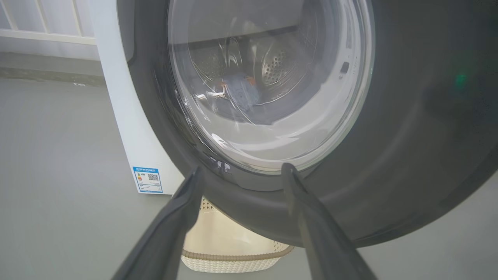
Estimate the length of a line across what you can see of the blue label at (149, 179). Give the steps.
Actual size ~ 6.9 cm
Edge pixels: (136, 182), (160, 177)
Size in pixels = sqrt((160 - 136)**2 + (182 - 177)**2) = 25 px
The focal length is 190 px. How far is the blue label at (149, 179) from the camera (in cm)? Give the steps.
Depth = focal length * actual size / size in pixels = 190 * 6.9 / 25 = 52.4 cm
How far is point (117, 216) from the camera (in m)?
0.51
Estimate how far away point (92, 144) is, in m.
0.70
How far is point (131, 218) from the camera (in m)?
0.51
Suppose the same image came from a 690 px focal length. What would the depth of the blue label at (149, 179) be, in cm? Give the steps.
Depth = focal length * actual size / size in pixels = 690 * 6.9 / 25 = 190.4 cm
